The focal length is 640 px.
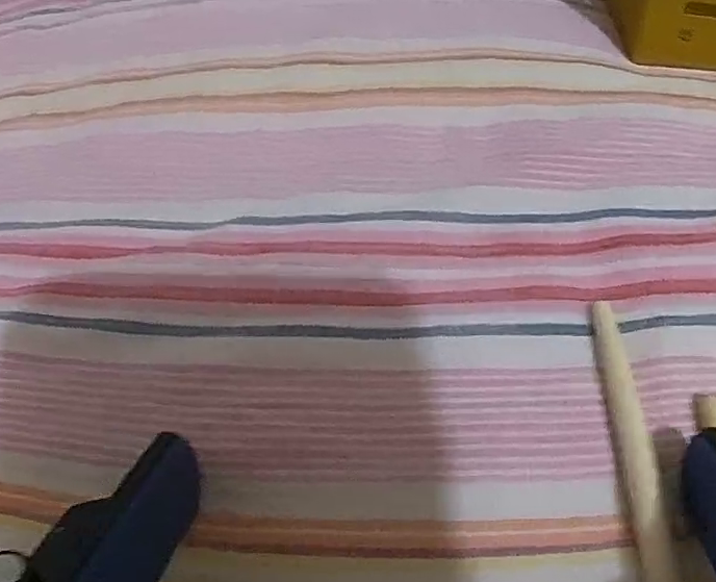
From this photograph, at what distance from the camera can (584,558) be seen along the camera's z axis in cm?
10.2

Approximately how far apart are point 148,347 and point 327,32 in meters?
0.12

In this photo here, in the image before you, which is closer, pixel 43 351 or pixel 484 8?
pixel 43 351

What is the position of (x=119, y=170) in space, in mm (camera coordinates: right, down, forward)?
(-68, -33, 170)

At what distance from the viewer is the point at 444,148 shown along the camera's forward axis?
0.533ft

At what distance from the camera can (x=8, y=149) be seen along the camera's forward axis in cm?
18.1

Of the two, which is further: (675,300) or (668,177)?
(668,177)

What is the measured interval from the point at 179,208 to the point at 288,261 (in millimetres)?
35

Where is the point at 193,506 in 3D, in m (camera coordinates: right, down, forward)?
(-0.031, 0.039, 0.111)

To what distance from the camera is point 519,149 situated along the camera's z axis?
6.27 inches

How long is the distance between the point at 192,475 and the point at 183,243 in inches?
2.41

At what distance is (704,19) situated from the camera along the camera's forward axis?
0.17 meters

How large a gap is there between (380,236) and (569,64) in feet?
0.29

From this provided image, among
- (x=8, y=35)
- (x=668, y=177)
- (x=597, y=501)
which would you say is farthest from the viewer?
(x=8, y=35)

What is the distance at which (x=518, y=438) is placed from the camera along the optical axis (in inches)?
4.59

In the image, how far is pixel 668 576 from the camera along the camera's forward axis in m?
0.10

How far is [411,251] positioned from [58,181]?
104 mm

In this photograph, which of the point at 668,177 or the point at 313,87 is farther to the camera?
the point at 313,87

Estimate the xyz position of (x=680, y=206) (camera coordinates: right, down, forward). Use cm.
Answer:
(7.9, -2.1, 14.3)

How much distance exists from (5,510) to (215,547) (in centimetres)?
4.9

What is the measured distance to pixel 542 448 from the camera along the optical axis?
115 millimetres

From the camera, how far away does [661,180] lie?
0.15 metres

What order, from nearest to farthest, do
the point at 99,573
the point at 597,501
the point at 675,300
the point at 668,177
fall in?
the point at 99,573, the point at 597,501, the point at 675,300, the point at 668,177
